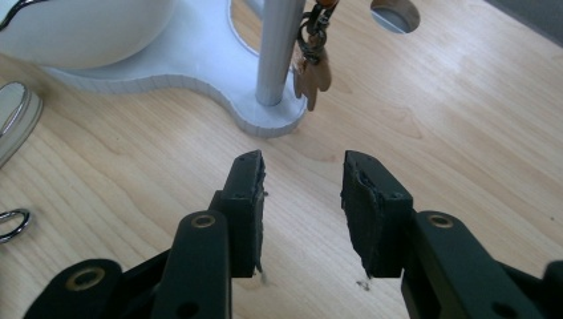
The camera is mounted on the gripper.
What's the distance from my viewpoint to the surface at (412,188)? No need to be exact. Answer in a sentence.
It's 22 cm away.
Guess how far the surface at (538,222) is from the lens. No need to be exact. Answer in a sentence.
I'd estimate 22 cm.
Depth ordering question: the surface at (129,297) in front of the surface at (130,105) relative to the camera?
Yes.
How far from the camera would you say the surface at (442,245) is? No need to be exact. Answer in a sentence.
It's roughly 6 cm from the lens.
From the camera, how far is the surface at (343,279)? No need to be exact. Tell me briefly.
Maybe 19 cm.
